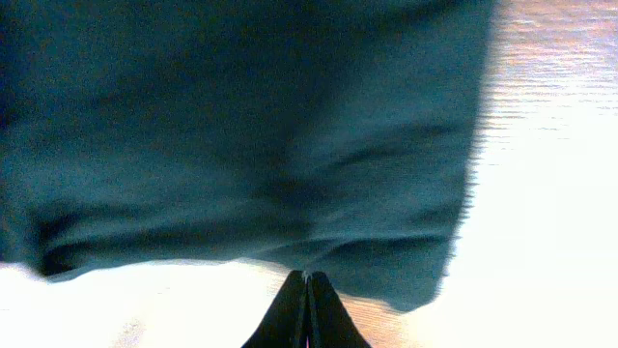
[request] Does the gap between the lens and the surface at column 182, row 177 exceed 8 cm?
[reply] yep
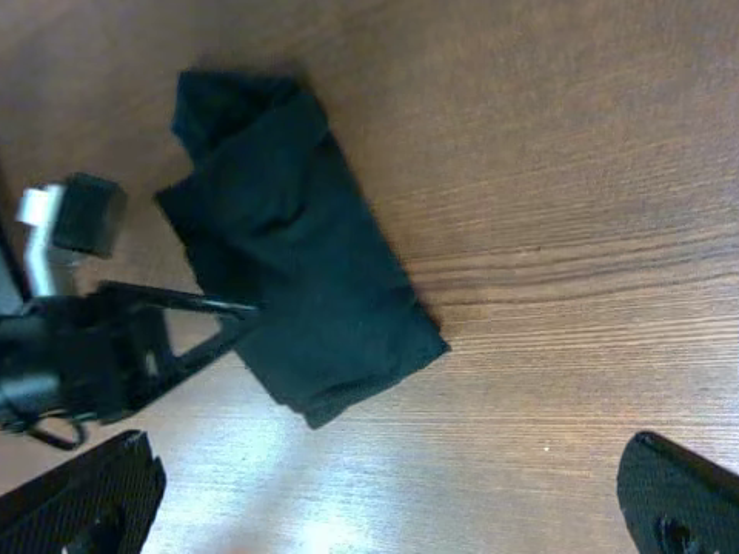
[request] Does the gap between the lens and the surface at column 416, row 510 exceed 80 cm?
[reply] nope
